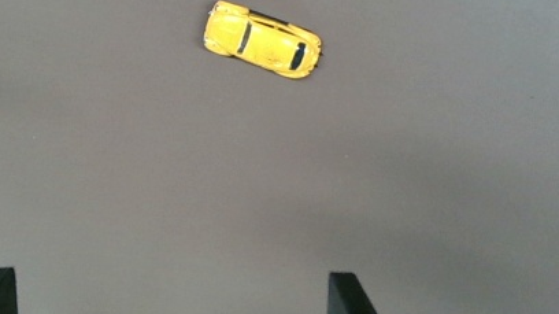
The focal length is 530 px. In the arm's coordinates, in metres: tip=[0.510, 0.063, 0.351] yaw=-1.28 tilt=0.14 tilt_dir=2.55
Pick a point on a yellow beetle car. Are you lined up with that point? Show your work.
Yellow beetle car: at (252, 36)
Spot straight below the gripper: (237, 76)
Gap right in the picture ≈ 0.016 m
Gap up in the picture ≈ 0.042 m
Picture right, in the arm's axes = (cos(yaw), sin(yaw)) = (cos(-1.28), sin(-1.28)) = (0.287, -0.958)
Picture up, in the arm's axes = (-sin(yaw), cos(yaw)) = (0.958, 0.287)
Move = gap right · picture right + gap up · picture up = 0.016 · (0.287, -0.958) + 0.042 · (0.958, 0.287) = (0.045, -0.003) m
New position = tip + move = (0.510, 0.063) + (0.045, -0.003) = (0.555, 0.060) m
Distance to move = √(0.045² + (-0.003)²) = 0.045 m
Lined up (within 0.02 m)? 0.045 ≥ 0.02, so no
